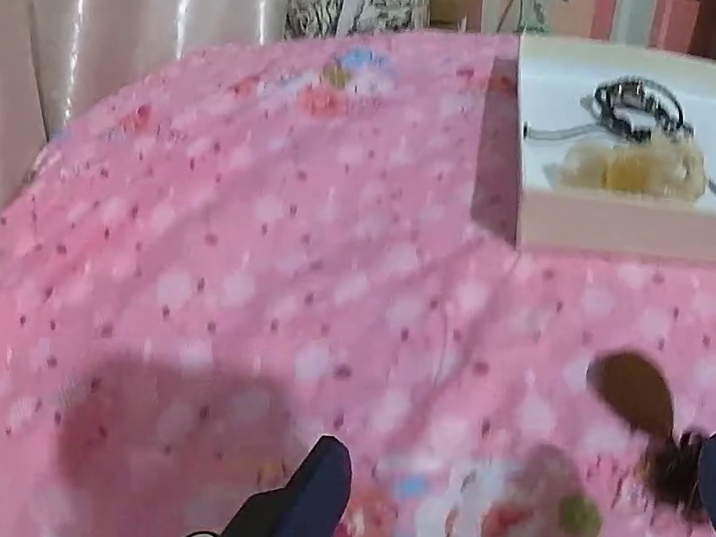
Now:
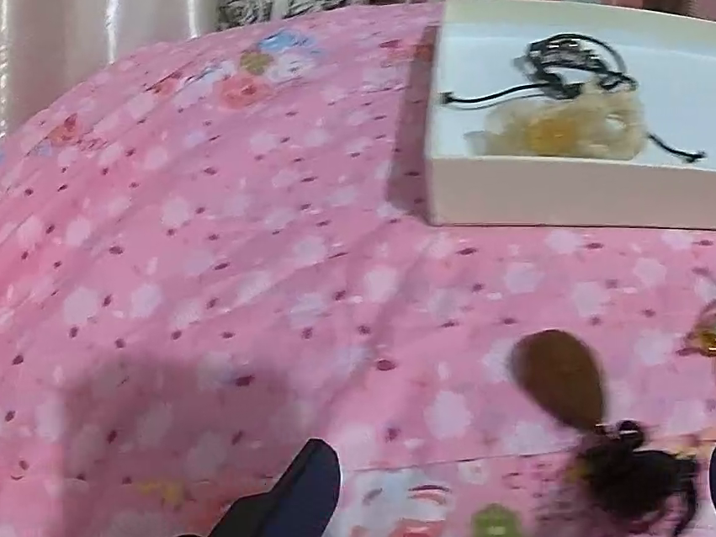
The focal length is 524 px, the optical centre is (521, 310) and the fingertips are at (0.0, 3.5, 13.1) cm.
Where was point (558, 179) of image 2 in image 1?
[629, 216]
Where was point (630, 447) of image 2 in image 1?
[693, 454]
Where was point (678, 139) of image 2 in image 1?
out of view
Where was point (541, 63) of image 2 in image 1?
[609, 105]
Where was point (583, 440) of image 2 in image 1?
[652, 445]
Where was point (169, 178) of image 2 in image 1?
[258, 177]
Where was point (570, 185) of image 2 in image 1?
[639, 221]
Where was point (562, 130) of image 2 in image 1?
[634, 172]
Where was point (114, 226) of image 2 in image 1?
[201, 217]
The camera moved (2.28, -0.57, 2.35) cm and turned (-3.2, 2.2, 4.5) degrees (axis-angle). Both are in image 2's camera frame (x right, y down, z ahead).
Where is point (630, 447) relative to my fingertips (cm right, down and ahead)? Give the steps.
Same point in image 1: (693, 454)
Lens distortion: too large to triangulate
Depth by eye ≈ 14.4 cm
Right of the camera ≈ 3.1 cm
Down from the camera ≈ 3.9 cm
From the fingertips = (right, down, depth) − fingertips = (3.1, 3.9, 14.4) − (0.0, 3.5, 13.1) = (3.1, 0.4, 1.3) cm
Between the fingers? maybe
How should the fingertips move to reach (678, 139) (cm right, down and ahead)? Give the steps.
Same point in image 1: out of view, so can't triangulate
Depth by eye ≈ 28.3 cm
Right of the camera ≈ 9.1 cm
Down from the camera ≈ -9.9 cm
From the fingertips = (right, down, depth) − fingertips = (9.1, -9.9, 28.3) − (0.0, 3.5, 13.1) = (9.1, -13.4, 15.2) cm
Between the fingers? no
